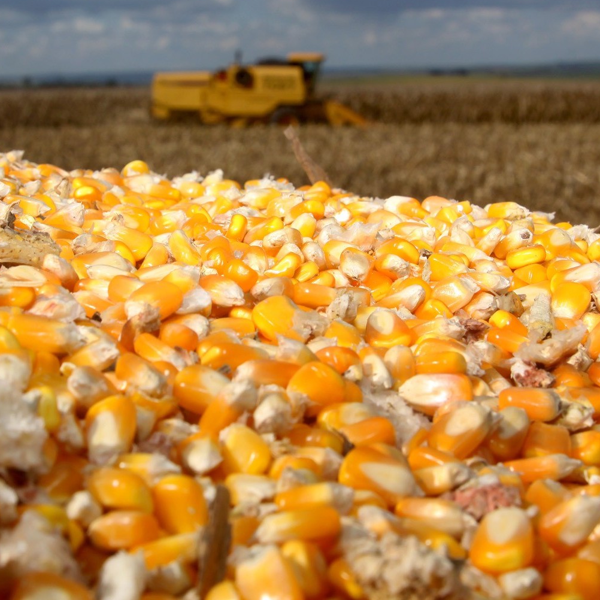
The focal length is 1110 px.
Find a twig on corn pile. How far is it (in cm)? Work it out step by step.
Location: (215, 542)
Opposite edges: (205, 596), (224, 486)
Span in the image = sqrt((224 - 205)^2 + (596 - 486)^2) = 112 px
Actual span: about 1.8 cm
Depth = focal length * actual span / span in the image = 1110 * 1.8 / 112 = 17.8 cm
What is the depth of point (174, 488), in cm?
18.6
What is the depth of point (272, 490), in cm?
19.1
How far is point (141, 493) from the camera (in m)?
0.183
